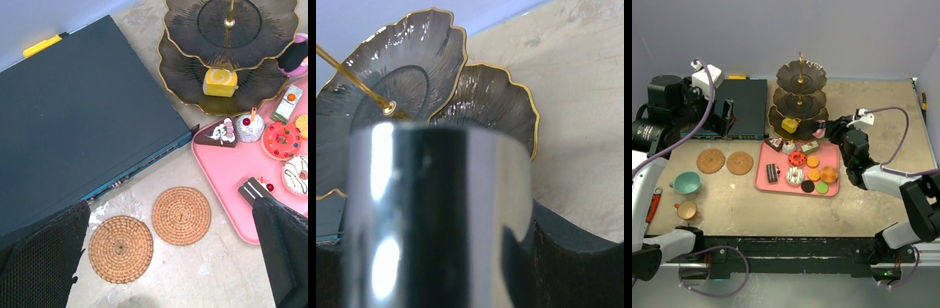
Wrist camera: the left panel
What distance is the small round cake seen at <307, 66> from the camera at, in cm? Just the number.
41.5
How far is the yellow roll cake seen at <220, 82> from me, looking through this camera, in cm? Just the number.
47.2
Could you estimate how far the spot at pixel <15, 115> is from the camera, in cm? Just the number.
51.7
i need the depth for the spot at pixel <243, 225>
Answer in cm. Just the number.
44.6
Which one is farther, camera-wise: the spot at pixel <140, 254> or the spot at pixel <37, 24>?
spot at pixel <37, 24>
